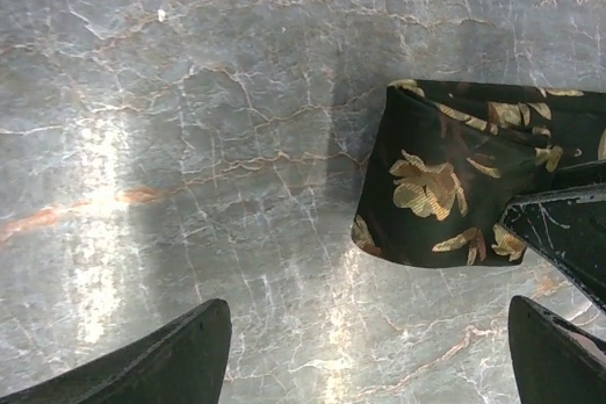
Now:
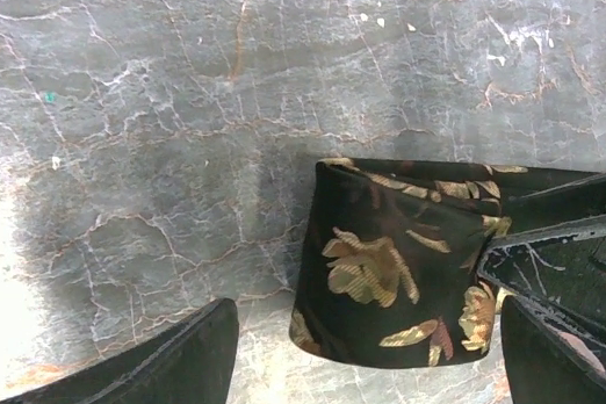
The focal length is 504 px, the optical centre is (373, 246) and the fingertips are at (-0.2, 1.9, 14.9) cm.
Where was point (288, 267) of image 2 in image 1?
[347, 134]
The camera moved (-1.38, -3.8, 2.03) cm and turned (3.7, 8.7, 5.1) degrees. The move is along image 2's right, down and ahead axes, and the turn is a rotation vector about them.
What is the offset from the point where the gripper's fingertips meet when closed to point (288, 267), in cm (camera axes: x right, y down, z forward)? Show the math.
Match in image 1: (347, 134)
Lens distortion: small
With the camera's turn undone = (347, 134) rotated by (-3.7, -8.7, -5.1) degrees = (261, 172)
Parallax in y = 172 - 267 = -95 px
Pixels from centre = 172 - 246 = -74 px
Depth = (focal length * move down - pixels from centre * move ahead) / parallax = (504 * (-3.8) - (-74) * 2.03) / (-95) = (-1915.2 - (-150.22)) / (-95) = -1764.98 / (-95) = 18.6 cm
Right of the camera = (x - centre x) * depth / focal length = (288 - 373) * 18.6 / 504 = -3.1 cm
Down from the camera = (y - centre y) * depth / focal length = (267 - 246) * 18.6 / 504 = 0.8 cm
From the fingertips = (right, down, depth) - fingertips = (-3.1, 0.8, 18.6) - (-0.2, 1.9, 14.9) = (-2.9, -1.1, 3.7) cm
If I closed now, would that point be between the fingertips? no
